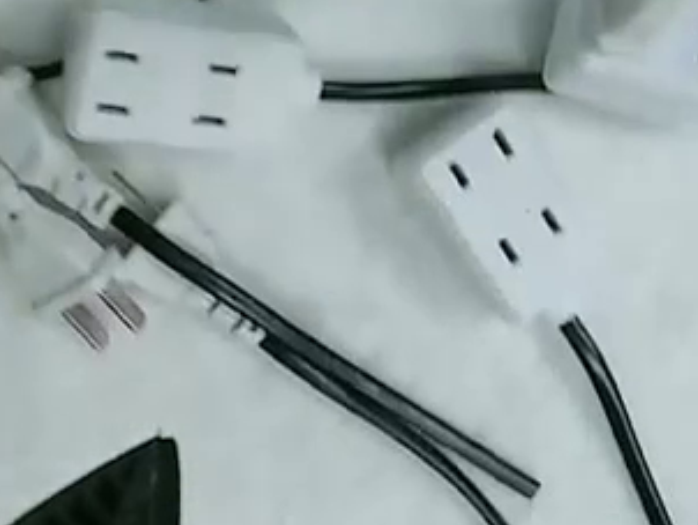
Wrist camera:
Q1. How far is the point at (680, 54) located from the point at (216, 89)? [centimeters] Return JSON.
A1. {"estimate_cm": 10.1}

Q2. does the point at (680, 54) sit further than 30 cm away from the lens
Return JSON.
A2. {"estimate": false}

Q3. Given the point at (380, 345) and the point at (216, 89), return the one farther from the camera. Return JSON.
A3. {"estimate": "point at (380, 345)"}

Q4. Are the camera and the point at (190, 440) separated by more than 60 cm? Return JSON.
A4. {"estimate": false}

